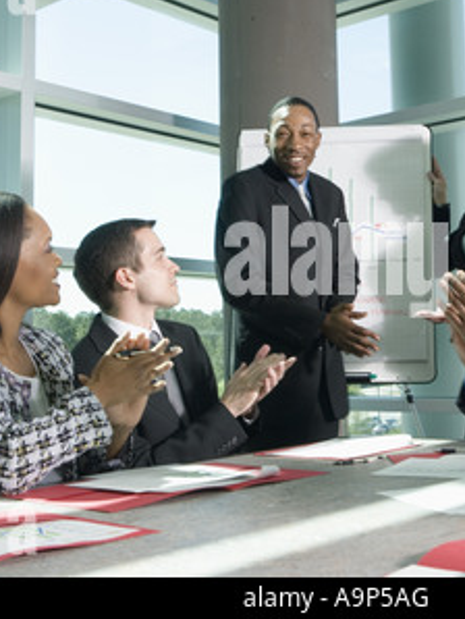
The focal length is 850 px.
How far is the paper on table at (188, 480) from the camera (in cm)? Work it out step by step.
Edge pixels: (71, 485), (280, 473)
Physical size ≈ 34.9 cm
Size in the image = √((280 − 71)² + (485 − 473)²) = 209 px
Distance = focal length × physical size / size in the image = 850 × 34.9 / 209 = 141.9 cm
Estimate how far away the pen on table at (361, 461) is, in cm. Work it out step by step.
Edge pixels: (332, 464), (384, 458)
Physical size ≈ 10.0 cm
Size in the image = √((384 − 332)² + (464 − 458)²) = 52 px
Distance = focal length × physical size / size in the image = 850 × 10.0 / 52 = 163.5 cm
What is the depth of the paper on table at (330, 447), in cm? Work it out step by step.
Edge pixels: (264, 454), (413, 440)
Physical size ≈ 32.9 cm
Size in the image = √((413 − 264)² + (454 − 440)²) = 150 px
Distance = focal length × physical size / size in the image = 850 × 32.9 / 150 = 186.4 cm
